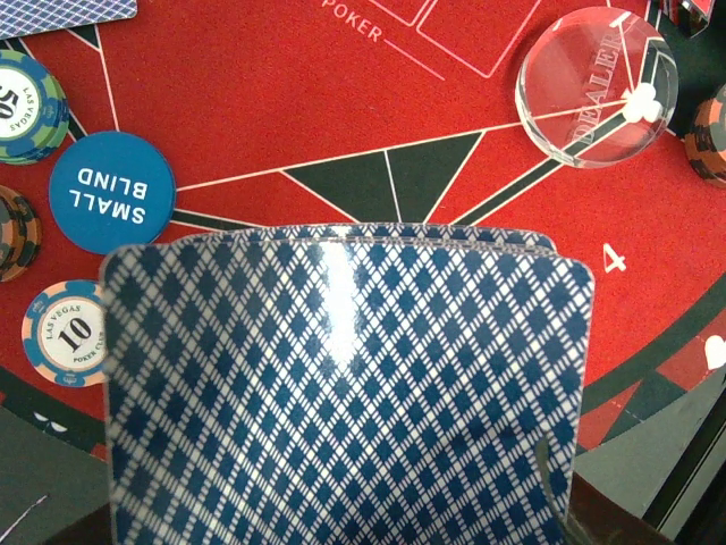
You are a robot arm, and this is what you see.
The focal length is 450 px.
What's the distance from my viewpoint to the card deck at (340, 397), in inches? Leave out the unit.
2.1
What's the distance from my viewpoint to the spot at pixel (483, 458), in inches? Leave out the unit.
2.2
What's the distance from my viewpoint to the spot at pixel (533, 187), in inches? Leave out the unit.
7.0
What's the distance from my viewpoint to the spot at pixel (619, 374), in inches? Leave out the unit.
7.1
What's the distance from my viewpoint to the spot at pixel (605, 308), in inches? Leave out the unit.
7.1
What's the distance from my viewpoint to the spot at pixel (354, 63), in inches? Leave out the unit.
7.0
